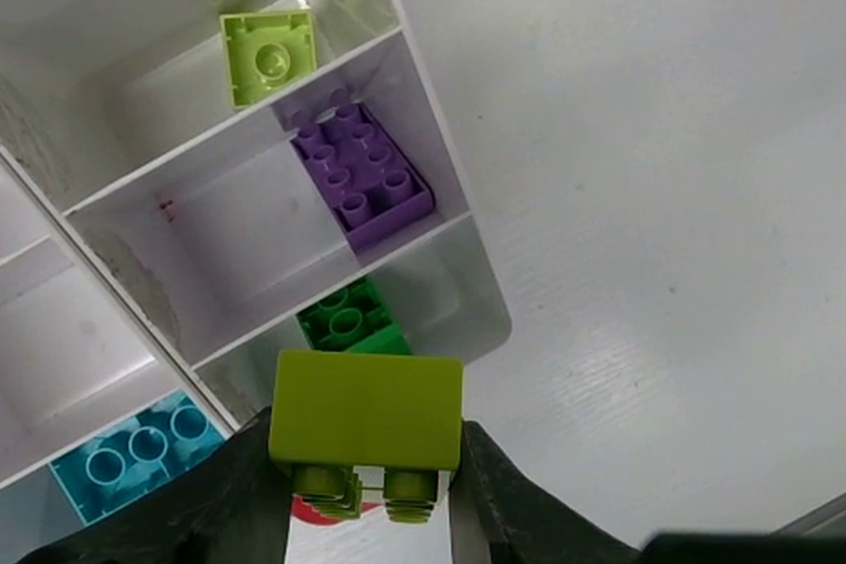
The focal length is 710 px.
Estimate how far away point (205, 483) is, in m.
0.10
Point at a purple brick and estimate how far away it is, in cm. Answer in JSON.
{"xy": [372, 189], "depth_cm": 24.2}
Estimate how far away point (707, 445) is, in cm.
33.1
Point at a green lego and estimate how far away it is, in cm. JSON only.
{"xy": [352, 320], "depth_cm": 26.7}
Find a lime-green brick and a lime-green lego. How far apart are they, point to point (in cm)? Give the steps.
Lime-green brick: at (372, 410), depth ≈ 11.9 cm
Lime-green lego: at (272, 51), depth ≈ 25.6 cm
Gap in the image plane ≈ 12.4 cm
Depth gap = 25.6 − 11.9 = 13.7 cm
Distance = √(gap in the image plane² + depth gap²) = √(12.4² + 13.7²) = 18.5 cm
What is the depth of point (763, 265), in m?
0.32
